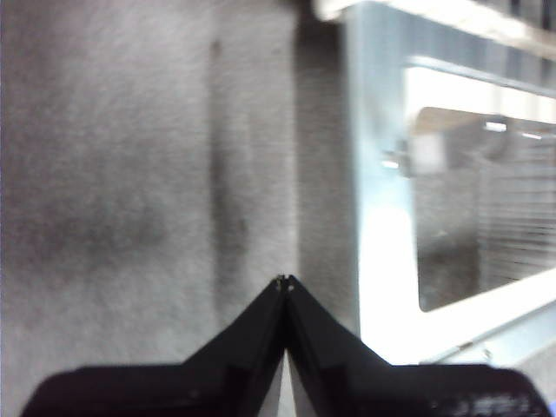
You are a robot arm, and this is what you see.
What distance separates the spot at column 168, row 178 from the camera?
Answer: The depth is 151 millimeters.
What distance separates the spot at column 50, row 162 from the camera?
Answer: The depth is 129 millimeters.
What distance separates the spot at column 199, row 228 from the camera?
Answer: The depth is 158 millimeters.
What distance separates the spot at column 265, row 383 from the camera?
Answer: The depth is 88 millimeters.
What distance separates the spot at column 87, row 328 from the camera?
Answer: The depth is 137 millimeters.
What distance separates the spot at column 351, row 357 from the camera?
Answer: The depth is 80 millimeters.
